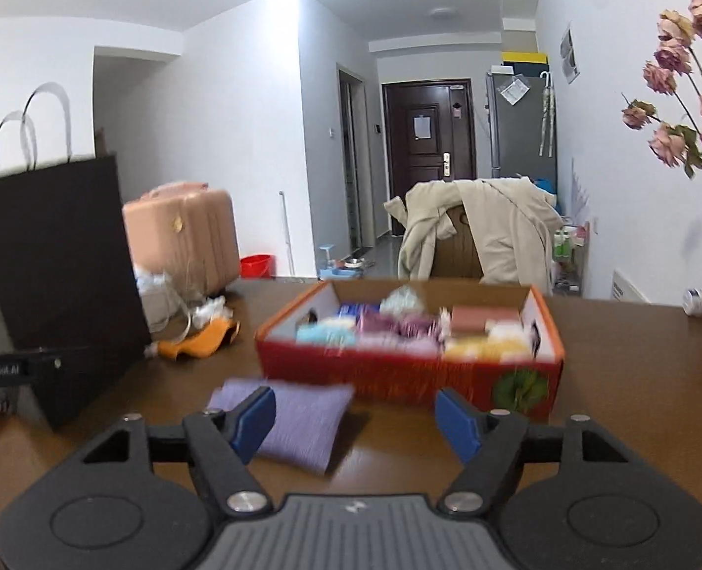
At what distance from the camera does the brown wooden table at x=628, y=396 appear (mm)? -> 321 mm
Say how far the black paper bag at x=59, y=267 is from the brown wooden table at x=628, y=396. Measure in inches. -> 28.2 in
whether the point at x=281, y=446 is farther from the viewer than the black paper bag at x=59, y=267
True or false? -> false
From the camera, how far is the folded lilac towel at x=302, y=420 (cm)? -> 31.2 cm
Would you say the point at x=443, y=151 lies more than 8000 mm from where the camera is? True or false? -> false
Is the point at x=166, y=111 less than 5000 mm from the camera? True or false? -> true
